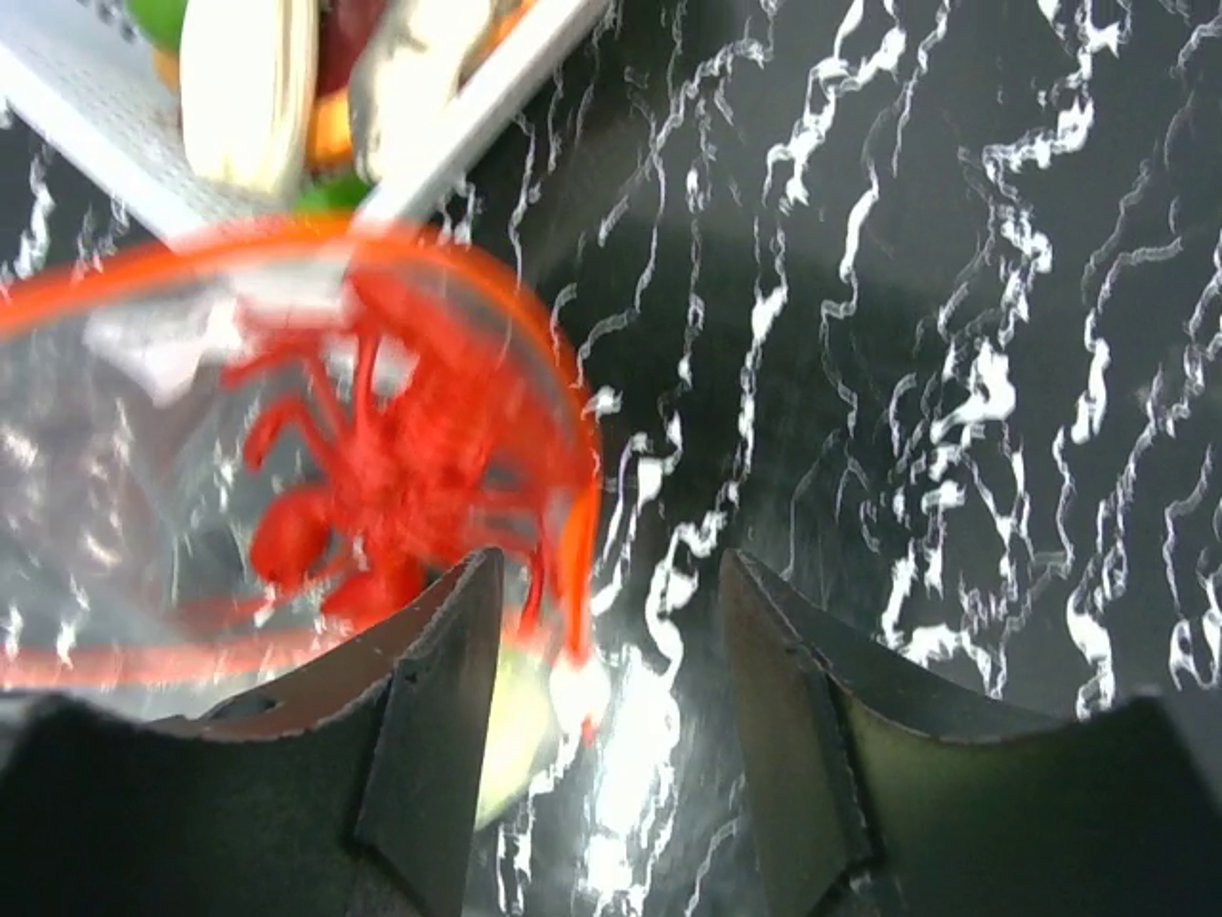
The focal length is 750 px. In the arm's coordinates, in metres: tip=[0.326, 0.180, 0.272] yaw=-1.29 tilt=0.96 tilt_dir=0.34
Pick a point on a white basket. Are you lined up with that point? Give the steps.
White basket: at (79, 77)
Going straight down, the gripper lands at: (658, 541)
Gap right in the picture ≈ -0.290 m
Gap up in the picture ≈ 0.241 m
Picture right, in the arm's axes = (cos(yaw), sin(yaw)) = (cos(-1.29), sin(-1.29)) = (0.277, -0.961)
Picture up, in the arm's axes = (-sin(yaw), cos(yaw)) = (0.961, 0.277)
Move = gap right × picture right + gap up × picture up = -0.290 × (0.277, -0.961) + 0.241 × (0.961, 0.277) = (0.151, 0.345) m
Target = tip + move = (0.326, 0.180) + (0.151, 0.345) = (0.477, 0.525) m
Distance to move = √(0.151² + 0.345²) = 0.377 m
Lined up (within 0.02 m)? 0.377 ≥ 0.02, so no
